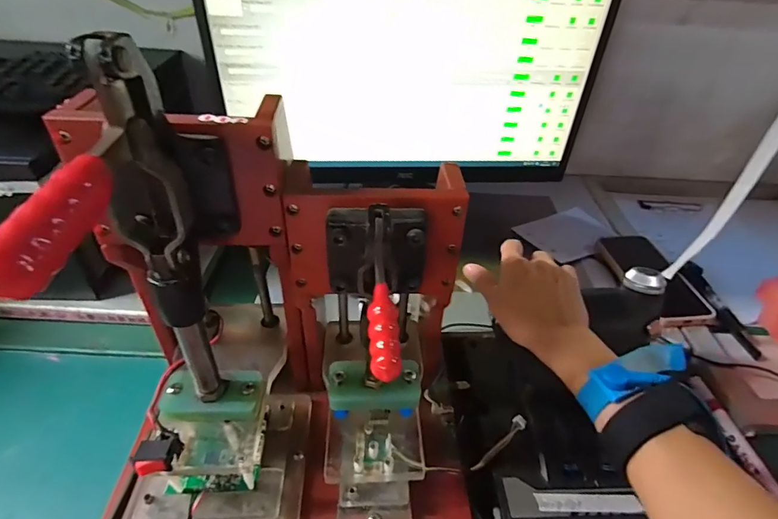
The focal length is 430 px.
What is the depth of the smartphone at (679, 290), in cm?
59.3
